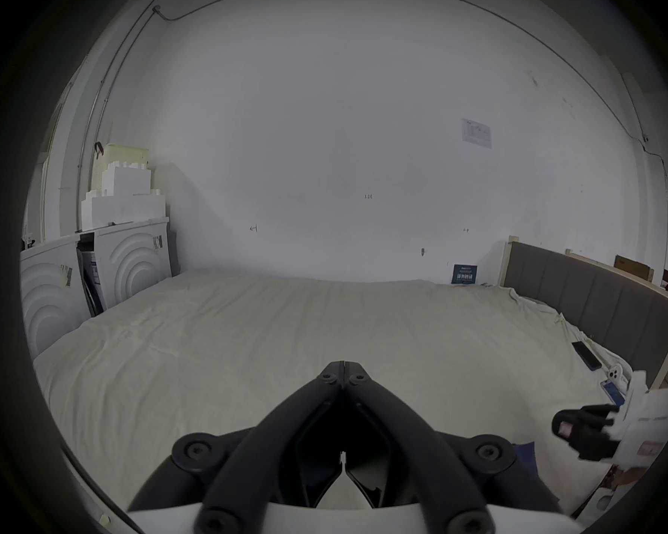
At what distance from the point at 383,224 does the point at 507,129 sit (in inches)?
45.02

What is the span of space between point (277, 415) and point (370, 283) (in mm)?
1062

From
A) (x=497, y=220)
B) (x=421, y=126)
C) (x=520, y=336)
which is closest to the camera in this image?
(x=520, y=336)

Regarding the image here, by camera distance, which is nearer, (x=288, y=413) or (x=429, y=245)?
(x=288, y=413)

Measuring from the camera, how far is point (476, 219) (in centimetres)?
107.7

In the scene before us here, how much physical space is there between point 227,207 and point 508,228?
5.876 ft

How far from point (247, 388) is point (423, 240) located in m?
1.10

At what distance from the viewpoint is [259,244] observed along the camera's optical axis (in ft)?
3.90

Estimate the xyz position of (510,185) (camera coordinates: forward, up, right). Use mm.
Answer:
(995, 545, 1144)

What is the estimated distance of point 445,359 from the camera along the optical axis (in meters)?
0.48

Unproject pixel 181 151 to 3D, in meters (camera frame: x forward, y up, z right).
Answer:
(1.062, 0.784, -1.040)

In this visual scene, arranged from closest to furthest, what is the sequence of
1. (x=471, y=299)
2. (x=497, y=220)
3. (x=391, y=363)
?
(x=391, y=363), (x=471, y=299), (x=497, y=220)

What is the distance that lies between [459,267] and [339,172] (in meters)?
0.90

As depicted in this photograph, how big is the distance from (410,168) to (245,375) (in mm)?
1179

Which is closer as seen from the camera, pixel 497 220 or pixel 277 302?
pixel 277 302

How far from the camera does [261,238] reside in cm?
118.2

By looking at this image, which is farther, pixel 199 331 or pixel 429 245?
pixel 429 245

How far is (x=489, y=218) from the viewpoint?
3.497ft

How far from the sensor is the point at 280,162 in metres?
1.07

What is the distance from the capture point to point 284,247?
1.19m

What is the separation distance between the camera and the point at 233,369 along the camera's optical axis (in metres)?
0.43

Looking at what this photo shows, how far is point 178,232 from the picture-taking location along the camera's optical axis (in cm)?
120.3

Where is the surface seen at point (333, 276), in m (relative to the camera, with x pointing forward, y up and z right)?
(1.207, -0.055, -0.003)
